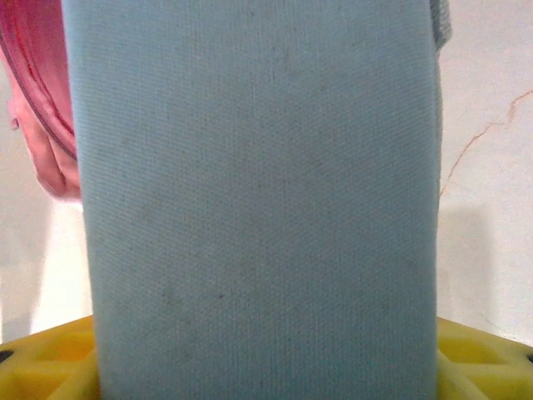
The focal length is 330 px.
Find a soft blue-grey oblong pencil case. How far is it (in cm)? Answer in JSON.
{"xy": [250, 192], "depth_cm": 5.7}
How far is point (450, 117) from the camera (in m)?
0.189
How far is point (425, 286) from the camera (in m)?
0.058
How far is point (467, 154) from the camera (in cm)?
18.7
